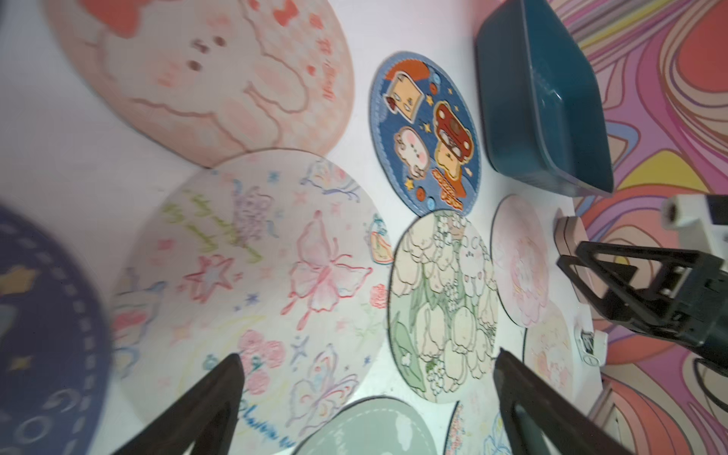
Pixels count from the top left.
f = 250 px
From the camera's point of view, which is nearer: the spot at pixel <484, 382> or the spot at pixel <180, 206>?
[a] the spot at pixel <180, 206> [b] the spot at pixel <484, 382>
[a]
